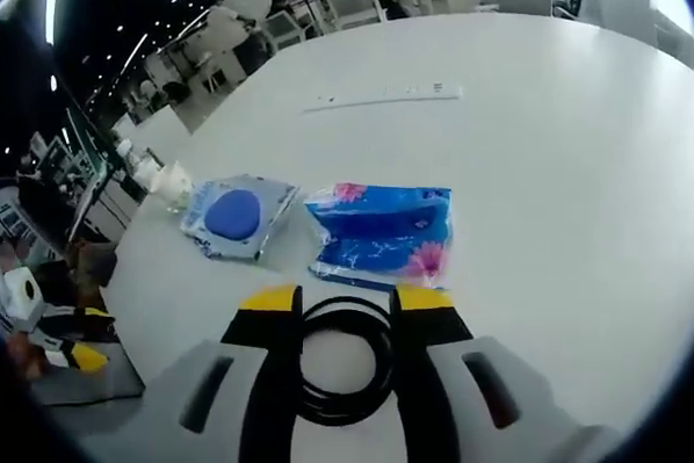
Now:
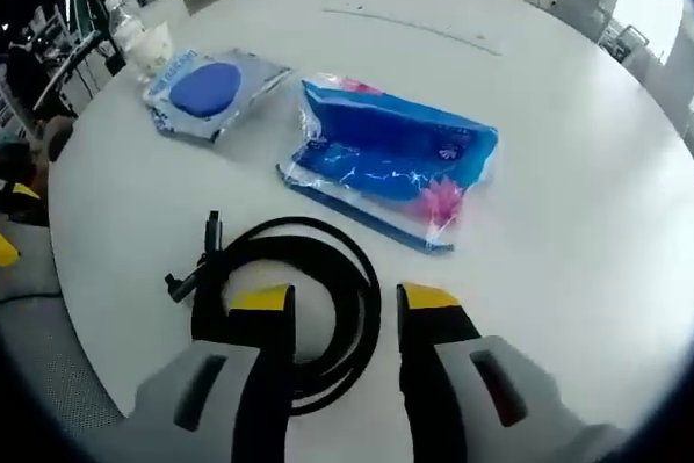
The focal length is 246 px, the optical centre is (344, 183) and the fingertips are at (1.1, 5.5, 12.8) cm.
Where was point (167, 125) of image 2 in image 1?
[213, 251]
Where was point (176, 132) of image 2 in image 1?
[224, 256]
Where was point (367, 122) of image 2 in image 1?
[359, 221]
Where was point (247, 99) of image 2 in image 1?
[270, 221]
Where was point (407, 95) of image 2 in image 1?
[386, 182]
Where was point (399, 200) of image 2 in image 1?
[397, 268]
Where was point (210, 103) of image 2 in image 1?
[242, 228]
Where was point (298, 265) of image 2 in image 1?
[340, 328]
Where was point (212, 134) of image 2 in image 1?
[254, 254]
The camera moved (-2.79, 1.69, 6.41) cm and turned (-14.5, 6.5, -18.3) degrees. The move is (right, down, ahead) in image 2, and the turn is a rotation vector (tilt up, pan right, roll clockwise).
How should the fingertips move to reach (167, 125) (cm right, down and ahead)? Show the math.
In image 1: (213, 251)
Lens distortion: too large to triangulate
Depth ≈ 20.3 cm
Right of the camera ≈ -18.4 cm
Down from the camera ≈ -6.0 cm
From the fingertips = (right, down, depth) − fingertips = (-18.4, -6.0, 20.3) − (1.1, 5.5, 12.8) = (-19.5, -11.5, 7.5) cm
If I closed now, would that point be between the fingertips? no
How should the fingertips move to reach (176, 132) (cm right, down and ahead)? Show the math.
In image 1: (224, 256)
Lens distortion: too large to triangulate
Depth ≈ 19.4 cm
Right of the camera ≈ -16.1 cm
Down from the camera ≈ -4.9 cm
From the fingertips = (right, down, depth) − fingertips = (-16.1, -4.9, 19.4) − (1.1, 5.5, 12.8) = (-17.2, -10.4, 6.6) cm
If I closed now, would that point be between the fingertips? no
